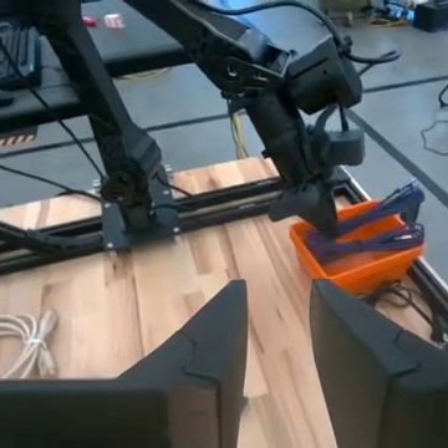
The gripper's remaining advance to be level with the orange basket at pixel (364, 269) is 367 millimetres.
The side offset from the fingertips to the orange basket works out to 142 millimetres right.
